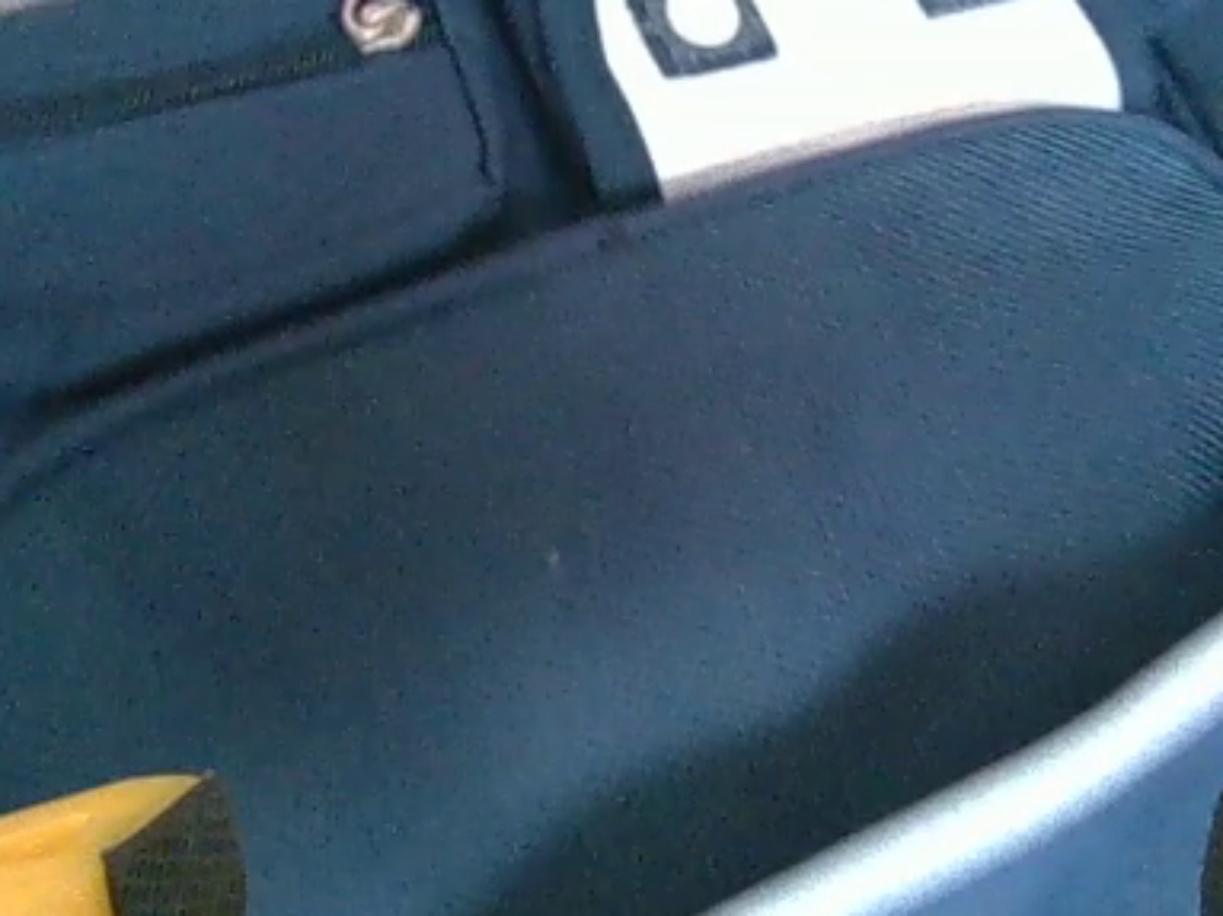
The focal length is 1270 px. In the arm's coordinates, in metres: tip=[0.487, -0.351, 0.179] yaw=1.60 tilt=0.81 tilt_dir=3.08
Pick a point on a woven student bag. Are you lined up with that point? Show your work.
Woven student bag: at (643, 477)
Where the gripper would land if lowered vertically: (660, 845)
Offset right in the picture ≈ -0.003 m
Offset up in the picture ≈ 0.050 m
Picture right, in the arm's axes = (cos(yaw), sin(yaw)) = (cos(1.60), sin(1.60)) = (-0.029, 1.000)
Picture up, in the arm's axes = (-sin(yaw), cos(yaw)) = (-1.000, -0.029)
Move = offset right × picture right + offset up × picture up = -0.003 × (-0.029, 1.000) + 0.050 × (-1.000, -0.029) = (-0.050, -0.004) m
Goal = tip + move = (0.487, -0.351) + (-0.050, -0.004) = (0.437, -0.355) m
Distance to move = √((-0.050)² + (-0.004)²) = 0.050 m
Lined up (within 0.02 m)? 0.050 ≥ 0.02, so no
